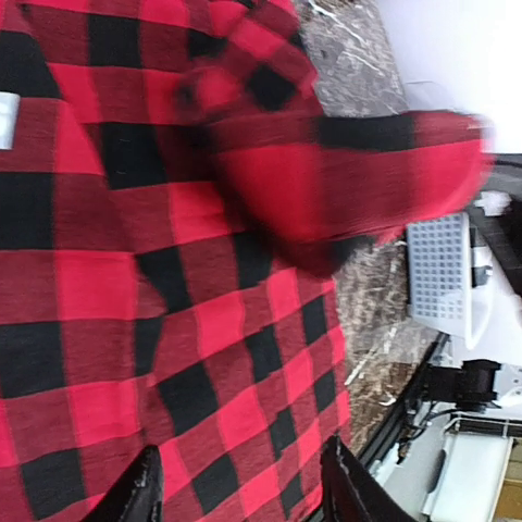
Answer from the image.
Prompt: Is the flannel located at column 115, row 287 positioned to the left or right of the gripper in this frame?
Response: left

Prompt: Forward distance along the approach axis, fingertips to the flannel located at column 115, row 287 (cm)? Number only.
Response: 9.5

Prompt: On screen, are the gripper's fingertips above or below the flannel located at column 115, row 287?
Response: below

